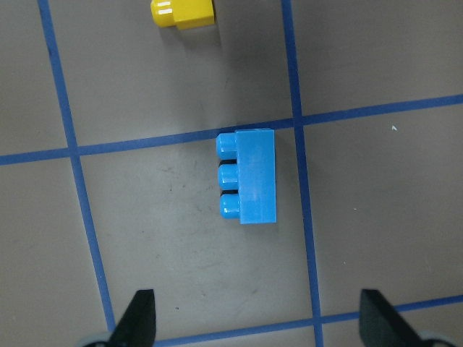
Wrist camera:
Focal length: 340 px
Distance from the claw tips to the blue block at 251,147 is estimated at 19.0 cm.
